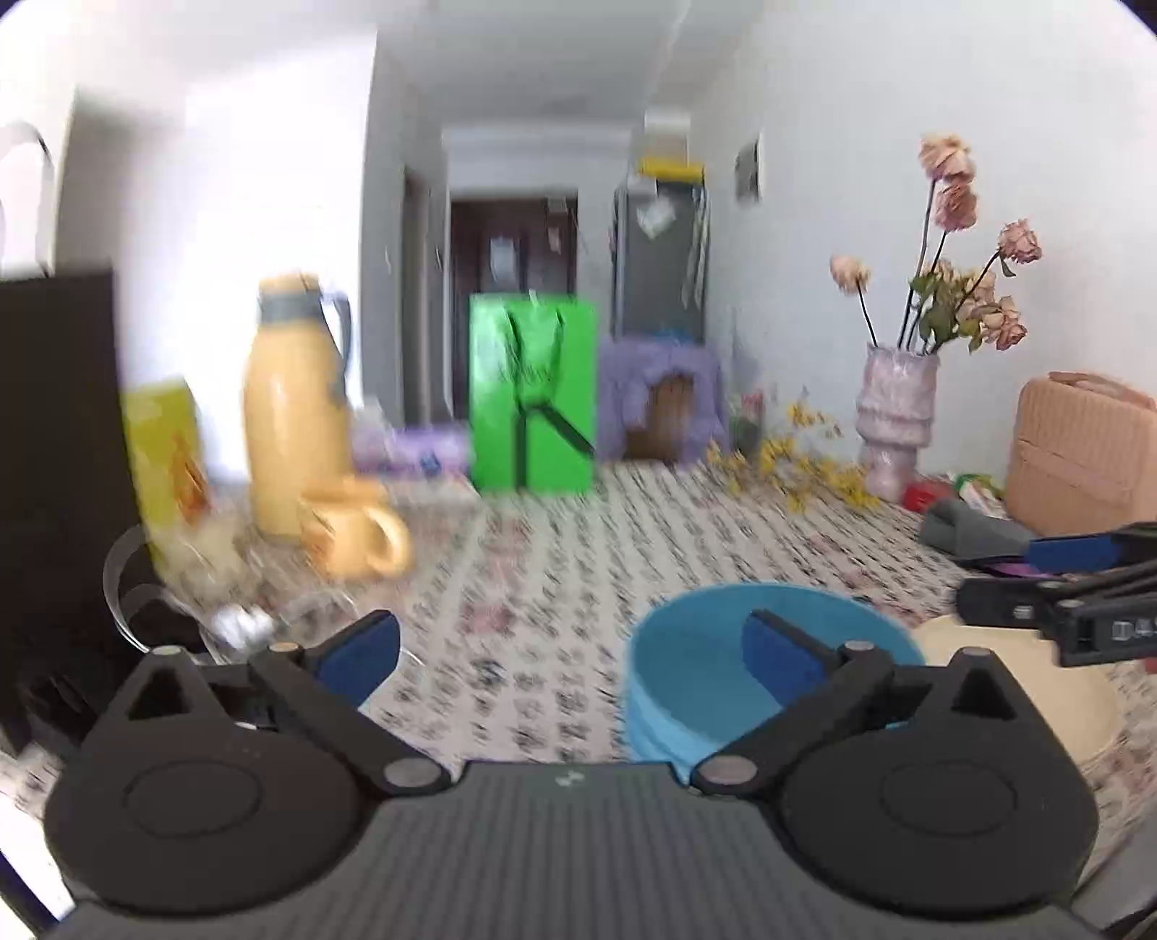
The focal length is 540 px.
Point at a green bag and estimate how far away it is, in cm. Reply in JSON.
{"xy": [532, 347], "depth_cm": 70.9}
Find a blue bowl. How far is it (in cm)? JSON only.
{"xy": [693, 696], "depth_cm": 27.3}
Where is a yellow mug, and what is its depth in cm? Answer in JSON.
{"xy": [351, 536], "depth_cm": 48.4}
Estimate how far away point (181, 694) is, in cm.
6.9
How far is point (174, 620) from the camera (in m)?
0.325
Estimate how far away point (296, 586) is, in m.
0.473
